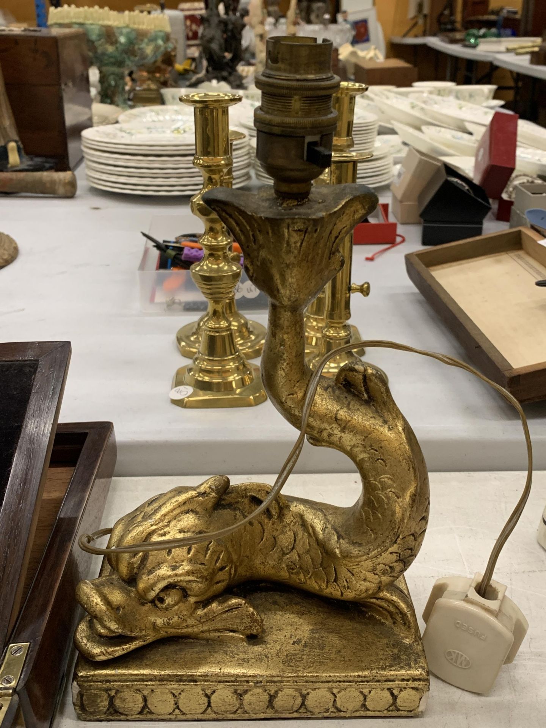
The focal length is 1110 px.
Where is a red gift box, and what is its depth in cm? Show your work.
Position in the image: (496, 154)
Edge pixels: (488, 196), (505, 112)
Size in pixels = √((505 − 488)² + (196 − 112)²) = 86 px
Real size ≈ 10.2 cm
Distance = focal length × real size / size in pixels = 1110 × 10.2 / 86 = 131.7 cm
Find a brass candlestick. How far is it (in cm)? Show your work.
Position in the image: (216, 276)
Edge pixels: (212, 93), (218, 405)
Size in pixels = √((218 − 212)² + (405 − 93)²) = 312 px
Real size ≈ 26.6 cm
Distance = focal length × real size / size in pixels = 1110 × 26.6 / 312 = 94.6 cm
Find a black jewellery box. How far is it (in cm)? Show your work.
Position in the image: (451, 207)
Edge pixels: (440, 244), (460, 172)
Size in pixels = √((460 − 440)² + (244 − 172)²) = 75 px
Real size ≈ 8.3 cm
Distance = focal length × real size / size in pixels = 1110 × 8.3 / 75 = 122.8 cm
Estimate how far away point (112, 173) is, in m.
1.411
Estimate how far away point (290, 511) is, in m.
0.736
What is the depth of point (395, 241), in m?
1.292
